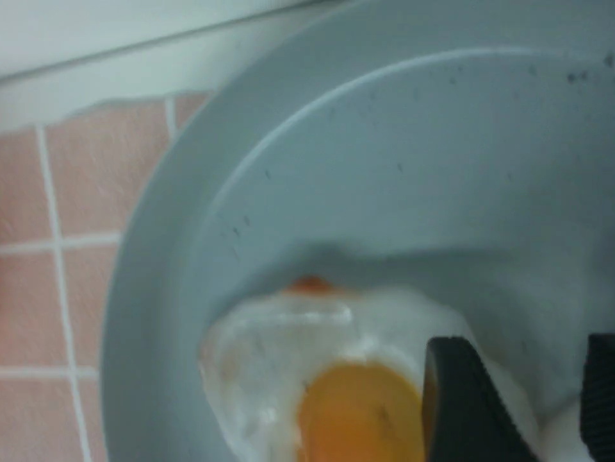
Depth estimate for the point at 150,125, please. 175 millimeters
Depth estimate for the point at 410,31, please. 134 millimeters
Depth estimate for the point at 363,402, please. 139 millimeters
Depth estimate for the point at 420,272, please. 146 millimeters
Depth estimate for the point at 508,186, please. 138 millimeters
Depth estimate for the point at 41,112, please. 188 millimeters
